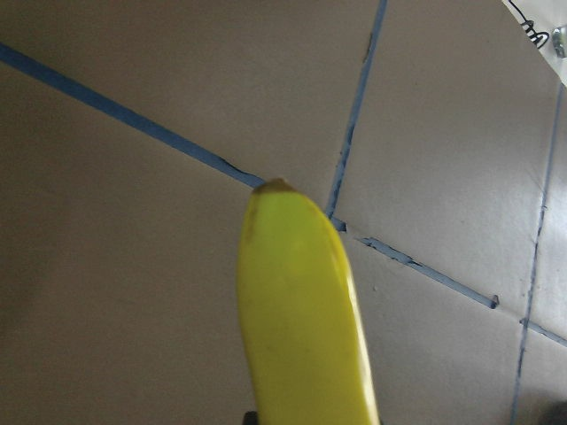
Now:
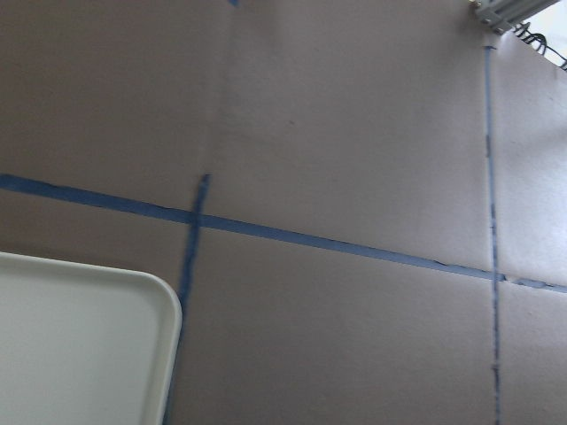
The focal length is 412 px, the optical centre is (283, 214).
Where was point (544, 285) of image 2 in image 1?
[409, 261]
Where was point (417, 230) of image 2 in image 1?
[202, 104]
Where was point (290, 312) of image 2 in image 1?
out of view
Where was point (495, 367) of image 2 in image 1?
hidden
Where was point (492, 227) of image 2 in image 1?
[346, 155]
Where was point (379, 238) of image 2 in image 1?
[115, 83]
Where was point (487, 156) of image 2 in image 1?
[371, 64]
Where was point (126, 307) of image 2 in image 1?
out of view
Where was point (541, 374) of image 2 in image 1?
hidden
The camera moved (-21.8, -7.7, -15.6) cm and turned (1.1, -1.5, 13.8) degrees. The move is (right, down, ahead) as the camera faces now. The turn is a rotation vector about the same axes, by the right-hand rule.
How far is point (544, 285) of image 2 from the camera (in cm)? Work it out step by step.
Same point in image 1: (409, 261)
Lens distortion: small
With the camera's turn undone = (409, 261) rotated by (-1.1, 1.5, -13.8) degrees = (430, 236)
Parallax in x = 430 − 544 = -114 px
Pixels from centre = 430 − 283 = 147 px
Depth = (focal length × move right − pixels from centre × move ahead) / parallax = (412 × (-21.8) − 147 × (-15.6)) / (-114) = (-8981.6 − (-2293.2)) / (-114) = -6688.4 / (-114) = 58.7 cm
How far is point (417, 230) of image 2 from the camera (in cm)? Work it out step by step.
Same point in image 1: (202, 104)
Lens distortion: small
With the camera's turn undone = (202, 104) rotated by (-1.1, 1.5, -13.8) degrees = (191, 134)
Parallax in x = 191 − 417 = -226 px
Pixels from centre = 191 − 283 = -92 px
Depth = (focal length × move right − pixels from centre × move ahead) / parallax = (412 × (-21.8) − (-92) × (-15.6)) / (-226) = (-8981.6 − 1435.2) / (-226) = -10416.8 / (-226) = 46.1 cm
